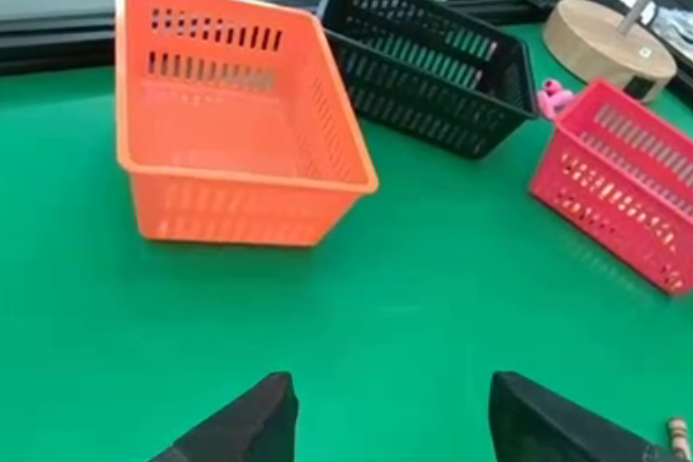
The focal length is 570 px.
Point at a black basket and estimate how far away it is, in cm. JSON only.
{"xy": [450, 60], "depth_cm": 45.2}
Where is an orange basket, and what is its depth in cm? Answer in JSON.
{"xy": [196, 154], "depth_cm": 32.3}
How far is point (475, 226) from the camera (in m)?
0.379
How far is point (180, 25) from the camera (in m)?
0.328
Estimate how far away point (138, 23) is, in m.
0.319
